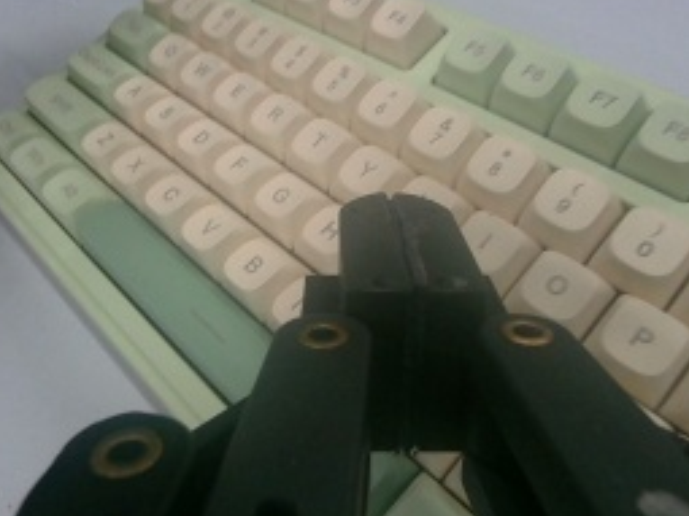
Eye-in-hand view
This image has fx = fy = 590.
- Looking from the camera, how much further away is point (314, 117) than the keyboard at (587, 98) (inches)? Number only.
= 1.1
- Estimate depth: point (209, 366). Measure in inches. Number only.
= 5.5
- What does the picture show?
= A black robot gripper with closed fingers is in front of a green and cream keyboard on a pale surface.
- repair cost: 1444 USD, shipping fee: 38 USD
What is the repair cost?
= 1444 USD
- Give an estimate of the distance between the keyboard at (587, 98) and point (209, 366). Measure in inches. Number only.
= 4.4
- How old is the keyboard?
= I can't tell its age from the photo.
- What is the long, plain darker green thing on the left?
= It is the space bar.
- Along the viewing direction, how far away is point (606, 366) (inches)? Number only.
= 4.7
